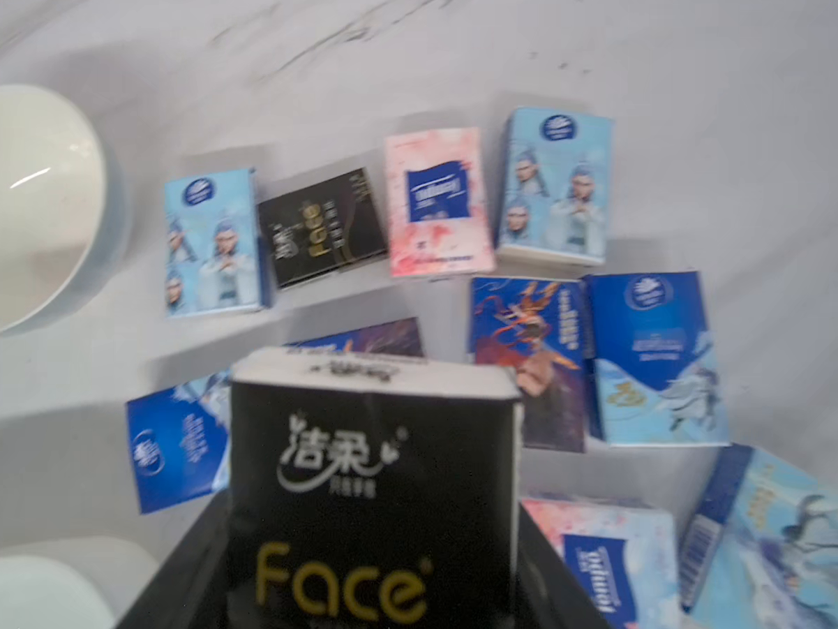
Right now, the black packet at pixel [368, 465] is 33 millimetres from the gripper tips.
